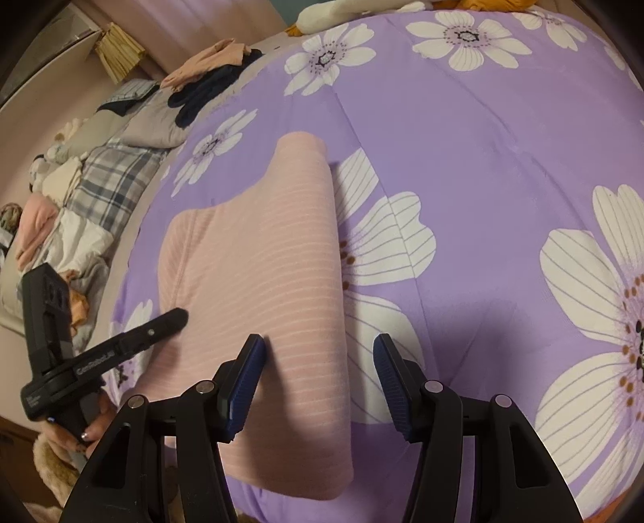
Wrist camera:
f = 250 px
1. Next, the distance between the spot at column 425, row 140 and the spot at column 173, row 314. Use cm. Just the number.
26.2
2. is the spot at column 173, row 314 closer than 8.4 centimetres to the camera
True or false?
false
3. What distance separates the spot at column 234, row 392 from the camera? Use cm. Just the number.
7.3
